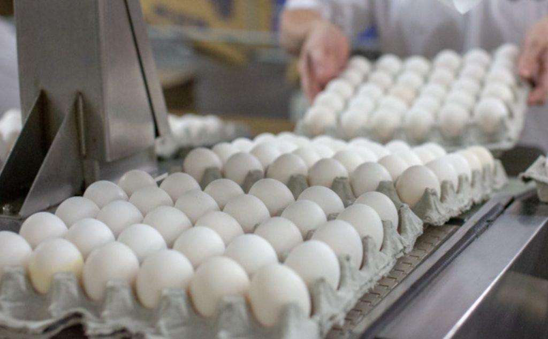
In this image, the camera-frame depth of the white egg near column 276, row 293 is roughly 0.83 metres.
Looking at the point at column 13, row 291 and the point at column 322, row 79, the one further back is the point at column 322, row 79.
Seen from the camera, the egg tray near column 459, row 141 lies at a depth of 1.27 metres.
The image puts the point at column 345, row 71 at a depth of 1.44 metres.
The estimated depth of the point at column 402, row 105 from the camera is 1.33 metres.
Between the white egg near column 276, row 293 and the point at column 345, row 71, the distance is 0.67 metres.
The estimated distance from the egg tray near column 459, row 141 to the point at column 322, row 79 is 0.26 metres.
